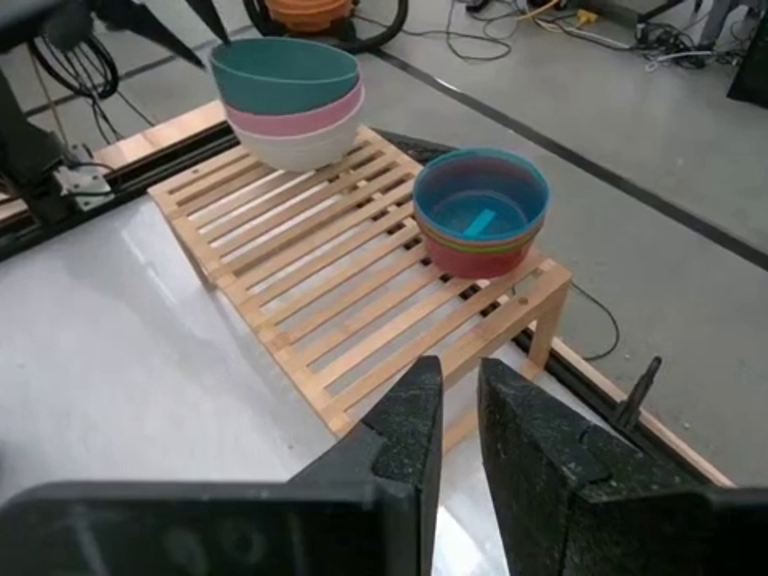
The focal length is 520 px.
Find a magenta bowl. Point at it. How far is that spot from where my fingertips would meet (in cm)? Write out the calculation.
Where the fingertips would meet: pixel (463, 378), depth ~ 10.9 cm
Magenta bowl: pixel (290, 125), depth ~ 51.8 cm
Ahead = object depth - fingertip depth = 51.8 - 10.9 = 40.9 cm
Right of the fingertips ~ -13.3 cm
Down from the fingertips ~ -18.3 cm
Total distance = sqrt(ahead**2 + right**2 + down**2) = sqrt(40.9**2 + (-13.3)**2 + (-18.3)**2) = 46.7 cm
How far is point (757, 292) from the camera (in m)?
1.70
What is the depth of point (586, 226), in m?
1.95
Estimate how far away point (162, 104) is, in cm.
282.9
